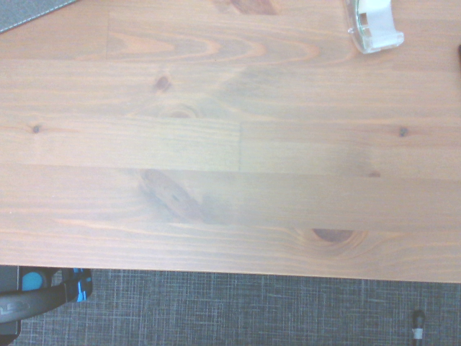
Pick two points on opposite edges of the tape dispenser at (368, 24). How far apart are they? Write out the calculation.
Actual span ≈ 3.8 cm
Edges: (349, 27), (393, 22)
Span in pixels = √((393 − 349)² + (27 − 22)²) = 44 px
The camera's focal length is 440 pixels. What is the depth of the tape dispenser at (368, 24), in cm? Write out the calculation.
Depth = focal length × actual span / span in pixels = 440 × 3.8 / 44 = 38.0 cm
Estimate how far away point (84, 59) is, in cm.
38.2
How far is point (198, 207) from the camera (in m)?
0.38
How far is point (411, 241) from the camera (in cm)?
37.2
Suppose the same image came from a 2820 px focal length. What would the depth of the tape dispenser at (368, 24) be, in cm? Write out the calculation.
Depth = focal length × actual span / span in pixels = 2820 × 3.8 / 44 = 243.5 cm
